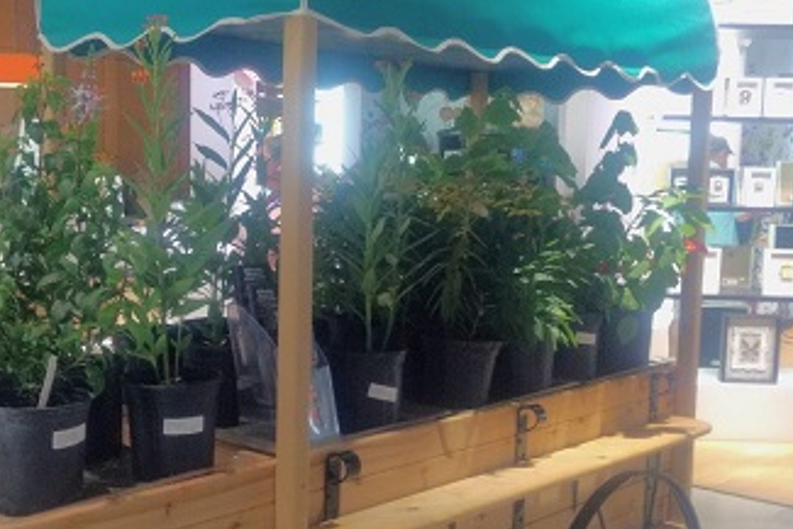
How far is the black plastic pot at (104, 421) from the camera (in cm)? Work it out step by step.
Endpoints: (109, 362), (105, 464)
True size ≈ 18.5 cm
Apparent size = √((109 − 105)² + (464 − 362)²) = 102 px
Focal length ≈ 1150 px
Depth = focal length × true size ÷ apparent size = 1150 × 18.5 ÷ 102 = 208.6 cm
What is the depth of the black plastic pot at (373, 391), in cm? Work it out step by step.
Endpoints: (368, 352), (368, 431)
True size ≈ 16.4 cm
Apparent size = 431 − 352 = 79 px
Depth = focal length × true size ÷ apparent size = 1150 × 16.4 ÷ 79 = 238.7 cm
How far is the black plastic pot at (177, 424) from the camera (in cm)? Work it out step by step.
Endpoints: (172, 382), (172, 478)
True size ≈ 16.4 cm
Apparent size = 478 − 382 = 96 px
Depth = focal length × true size ÷ apparent size = 1150 × 16.4 ÷ 96 = 196.5 cm
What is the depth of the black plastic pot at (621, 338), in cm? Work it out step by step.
Endpoints: (621, 309), (621, 374)
True size ≈ 17.6 cm
Apparent size = 374 − 309 = 65 px
Depth = focal length × true size ÷ apparent size = 1150 × 17.6 ÷ 65 = 311.4 cm
